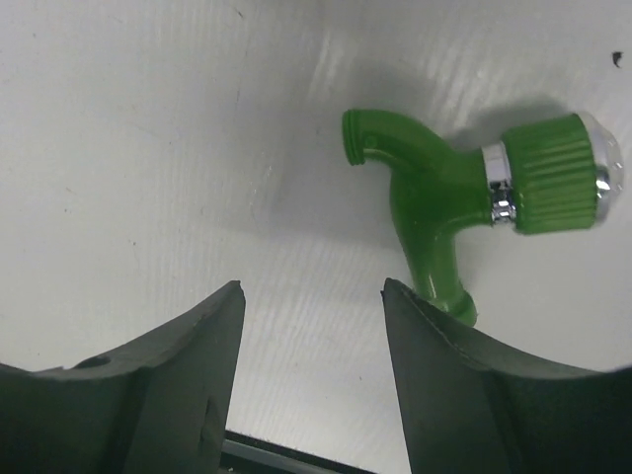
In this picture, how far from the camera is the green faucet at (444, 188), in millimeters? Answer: About 128 mm
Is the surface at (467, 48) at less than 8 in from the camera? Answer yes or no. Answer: Yes
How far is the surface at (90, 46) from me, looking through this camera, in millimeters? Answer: About 146 mm
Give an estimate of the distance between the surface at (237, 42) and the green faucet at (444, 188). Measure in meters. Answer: About 0.091 m
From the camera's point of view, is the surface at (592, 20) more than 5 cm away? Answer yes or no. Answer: Yes
